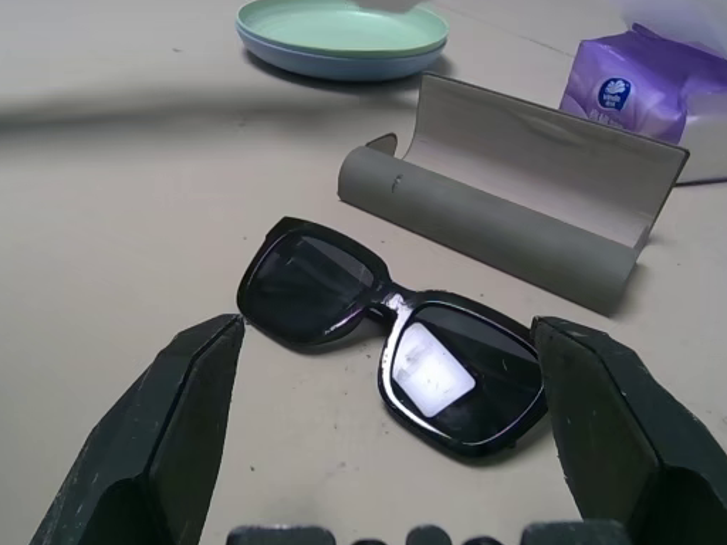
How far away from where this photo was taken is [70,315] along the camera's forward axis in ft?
0.668

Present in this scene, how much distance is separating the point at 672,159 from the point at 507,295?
116 millimetres

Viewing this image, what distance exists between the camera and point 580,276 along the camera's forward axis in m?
0.251

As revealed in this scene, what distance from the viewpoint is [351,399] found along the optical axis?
192 millimetres

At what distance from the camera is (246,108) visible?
1.271 feet

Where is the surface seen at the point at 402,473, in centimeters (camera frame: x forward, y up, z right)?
(17.1, -6.2, 1.2)

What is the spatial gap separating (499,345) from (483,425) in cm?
3.1

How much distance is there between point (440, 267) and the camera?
0.865 feet

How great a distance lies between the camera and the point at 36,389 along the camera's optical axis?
174mm

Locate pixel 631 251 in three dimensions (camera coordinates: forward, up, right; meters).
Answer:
(0.247, 0.009, 0.115)

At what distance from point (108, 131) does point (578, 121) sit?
0.889 ft

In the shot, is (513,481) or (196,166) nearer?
(513,481)

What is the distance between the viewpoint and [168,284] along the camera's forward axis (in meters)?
0.226

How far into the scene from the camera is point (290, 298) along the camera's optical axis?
21.9 cm

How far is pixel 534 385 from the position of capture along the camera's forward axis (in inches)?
7.42

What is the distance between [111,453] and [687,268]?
0.972 feet

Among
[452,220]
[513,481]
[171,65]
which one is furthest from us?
[171,65]

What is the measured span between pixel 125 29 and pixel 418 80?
10.67 inches

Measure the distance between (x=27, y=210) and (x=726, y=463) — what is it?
28.0cm

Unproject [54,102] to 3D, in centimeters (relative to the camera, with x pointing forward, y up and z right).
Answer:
(35.8, 11.2, -20.4)

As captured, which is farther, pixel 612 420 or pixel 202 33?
pixel 202 33

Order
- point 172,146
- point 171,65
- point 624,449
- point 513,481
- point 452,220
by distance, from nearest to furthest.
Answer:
point 624,449 < point 513,481 < point 452,220 < point 172,146 < point 171,65

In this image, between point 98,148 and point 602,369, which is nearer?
point 602,369
